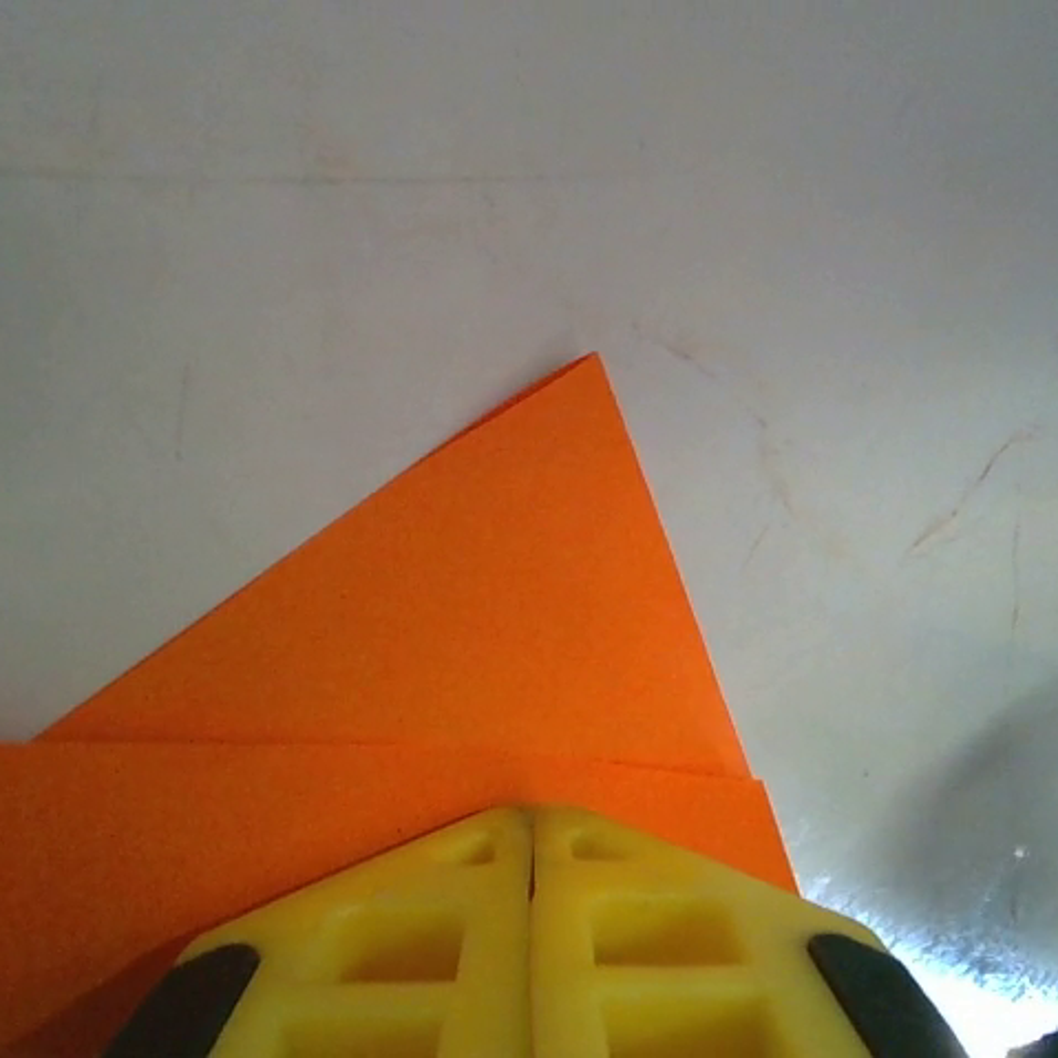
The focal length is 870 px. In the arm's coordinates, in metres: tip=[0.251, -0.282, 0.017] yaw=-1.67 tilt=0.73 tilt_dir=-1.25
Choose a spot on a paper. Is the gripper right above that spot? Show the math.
Paper: pixel (473, 617)
Where the gripper would land: (519, 841)
Error right in the image ≈ -0.007 m
Error up in the image ≈ 0.027 m
Image right, in the arm's axes = (cos(yaw), sin(yaw)) = (cos(-1.67), sin(-1.67)) = (-0.099, -0.995)
Image up, in the arm's axes = (-sin(yaw), cos(yaw)) = (0.995, -0.099)
Move = error right × image right + error up × image up = -0.007 × (-0.099, -0.995) + 0.027 × (0.995, -0.099) = (0.028, 0.004) m
New position = tip + move = (0.251, -0.282) + (0.028, 0.004) = (0.279, -0.278) m
Distance to move = √(0.028² + 0.004²) = 0.028 m
Lined up (within 0.02 m)? 0.028 ≥ 0.02, so no
